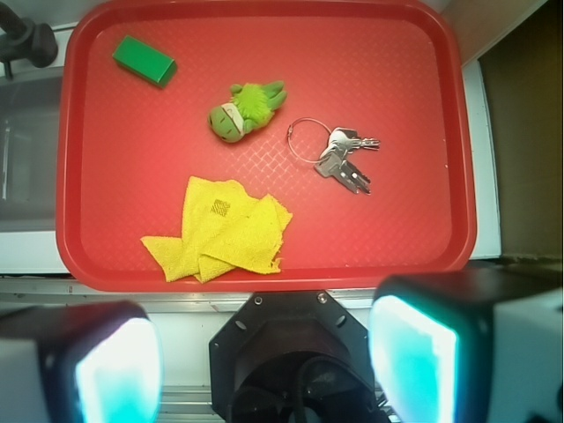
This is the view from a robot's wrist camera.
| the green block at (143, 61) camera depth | 27.8 centimetres |
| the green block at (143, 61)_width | 3.2 centimetres |
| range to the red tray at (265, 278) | 26.3 centimetres |
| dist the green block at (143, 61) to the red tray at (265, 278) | 24.2 centimetres |
